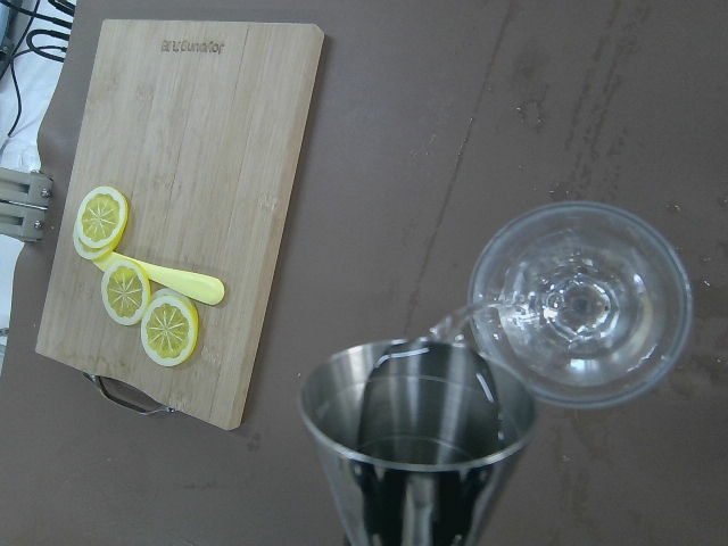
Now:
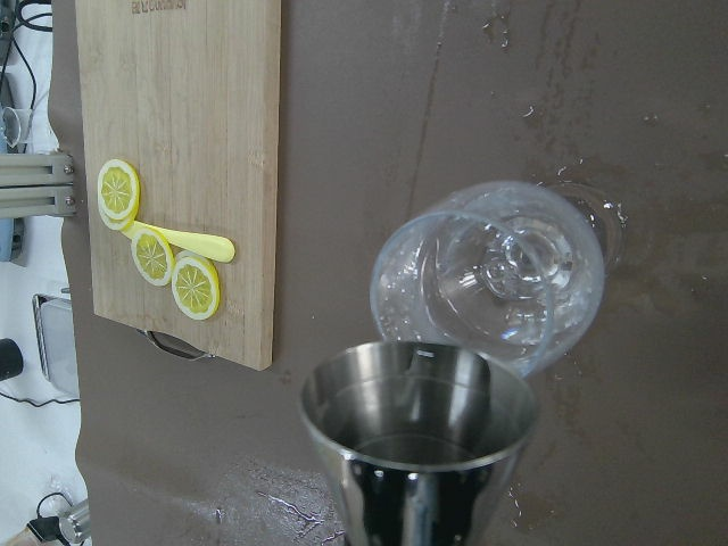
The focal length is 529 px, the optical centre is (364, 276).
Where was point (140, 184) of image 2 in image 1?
[129, 215]
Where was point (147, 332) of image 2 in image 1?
[95, 378]
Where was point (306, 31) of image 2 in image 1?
[340, 90]
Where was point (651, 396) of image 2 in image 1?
[664, 484]
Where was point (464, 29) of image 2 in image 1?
[499, 107]
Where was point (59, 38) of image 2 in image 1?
[72, 65]
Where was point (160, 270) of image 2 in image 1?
[132, 307]
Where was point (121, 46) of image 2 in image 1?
[140, 78]
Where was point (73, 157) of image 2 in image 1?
[54, 181]
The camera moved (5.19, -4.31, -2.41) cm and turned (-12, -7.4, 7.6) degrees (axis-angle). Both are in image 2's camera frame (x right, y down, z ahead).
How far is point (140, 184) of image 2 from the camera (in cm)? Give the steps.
In image 1: (129, 215)
Lens distortion: small
Without the rotation = (129, 215) rotated by (12, 7.4, -7.6) degrees = (186, 132)
Shift in y = 132 - 184 = -52 px
Pixels from centre = 132 - 276 = -144 px
Depth = (focal length * move down - pixels from centre * move ahead) / shift = (529 * (-4.31) - (-144) * (-2.41)) / (-52) = (-2279.99 - 347.04) / (-52) = -2627.03 / (-52) = 50.5 cm
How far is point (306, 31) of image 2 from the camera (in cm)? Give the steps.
In image 1: (340, 90)
Lens distortion: small
Without the rotation = (340, 90) rotated by (12, 7.4, -7.6) degrees = (375, -45)
Shift in y = -45 - 31 = -76 px
Pixels from centre = -45 - 276 = -321 px
Depth = (focal length * move down - pixels from centre * move ahead) / shift = (529 * (-4.31) - (-321) * (-2.41)) / (-76) = (-2279.99 - 773.61) / (-76) = -3053.6 / (-76) = 40.2 cm
